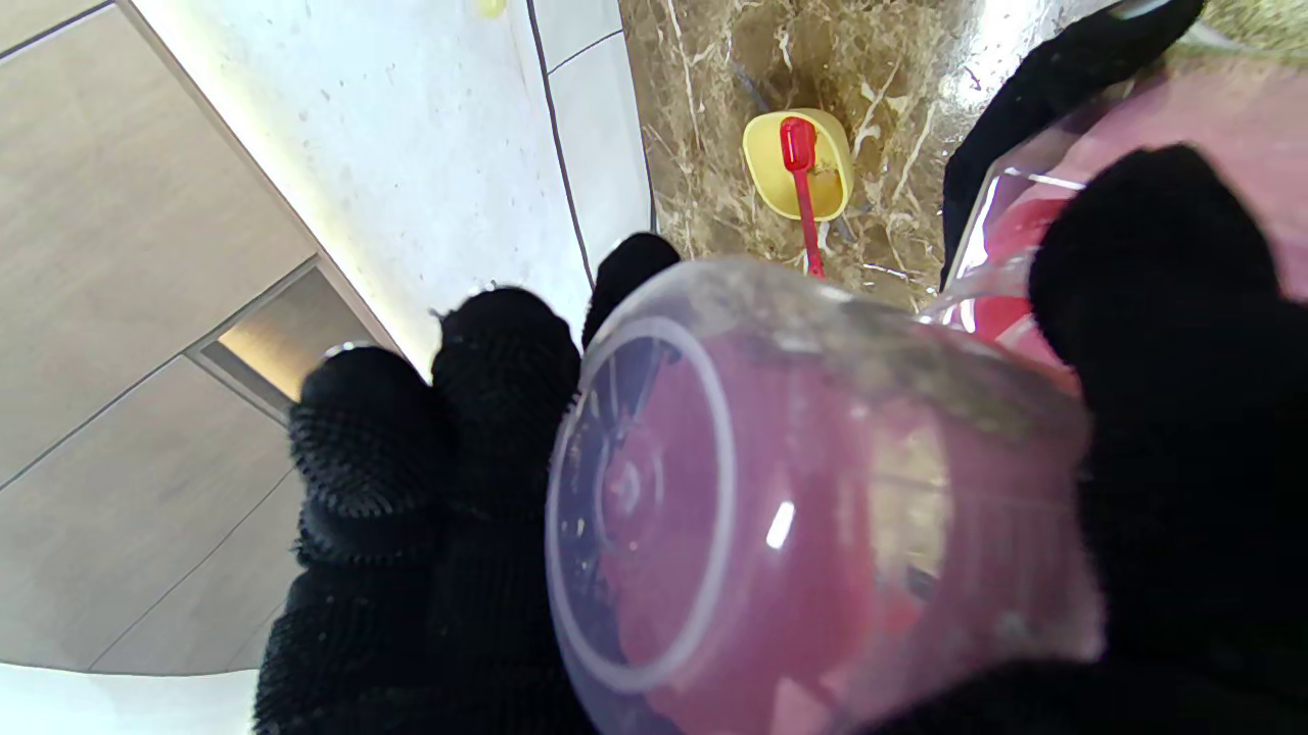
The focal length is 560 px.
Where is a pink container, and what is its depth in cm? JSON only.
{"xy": [814, 542], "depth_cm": 6.1}
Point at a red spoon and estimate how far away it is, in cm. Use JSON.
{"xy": [797, 129], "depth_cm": 43.4}
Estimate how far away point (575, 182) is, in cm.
74.1
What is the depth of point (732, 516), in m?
0.065
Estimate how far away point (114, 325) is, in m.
0.458
